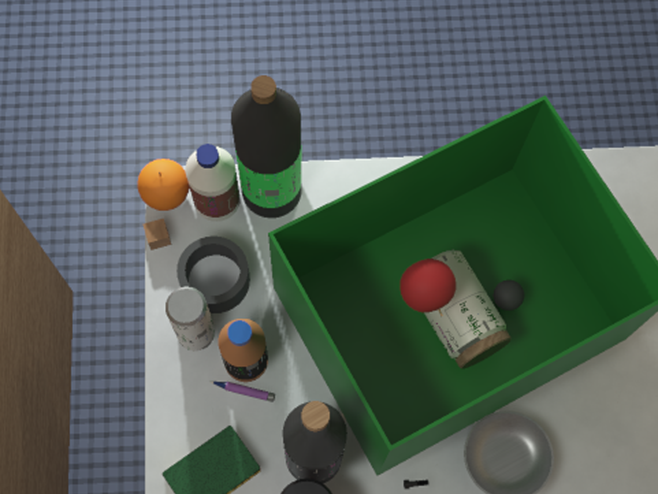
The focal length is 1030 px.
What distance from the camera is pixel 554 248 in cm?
148.4

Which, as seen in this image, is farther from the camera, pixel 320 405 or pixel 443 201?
pixel 443 201

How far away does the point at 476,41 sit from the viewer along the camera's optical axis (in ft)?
7.54

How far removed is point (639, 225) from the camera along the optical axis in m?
1.50

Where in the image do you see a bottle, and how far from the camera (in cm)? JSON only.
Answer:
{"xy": [214, 182], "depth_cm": 138.1}

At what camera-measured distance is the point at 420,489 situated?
1.37 m

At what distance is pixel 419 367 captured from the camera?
4.657 feet

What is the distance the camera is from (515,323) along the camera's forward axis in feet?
4.74

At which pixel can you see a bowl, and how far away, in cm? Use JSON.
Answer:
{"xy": [509, 456], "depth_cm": 137.9}

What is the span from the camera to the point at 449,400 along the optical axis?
1.41 metres

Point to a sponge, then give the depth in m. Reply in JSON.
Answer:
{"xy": [211, 472], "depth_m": 1.341}

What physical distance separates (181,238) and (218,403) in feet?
0.81

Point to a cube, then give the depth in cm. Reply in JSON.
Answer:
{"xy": [156, 234], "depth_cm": 144.9}

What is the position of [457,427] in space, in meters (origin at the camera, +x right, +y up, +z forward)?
(0.167, -0.235, 1.335)

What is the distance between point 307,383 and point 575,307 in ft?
1.29

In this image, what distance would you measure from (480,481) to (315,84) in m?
1.14

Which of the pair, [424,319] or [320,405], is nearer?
[320,405]

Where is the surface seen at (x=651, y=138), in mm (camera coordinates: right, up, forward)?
(695, 232, 2225)

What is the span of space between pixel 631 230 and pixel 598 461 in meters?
0.33

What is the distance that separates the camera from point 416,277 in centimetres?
131.2

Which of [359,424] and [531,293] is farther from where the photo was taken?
[531,293]
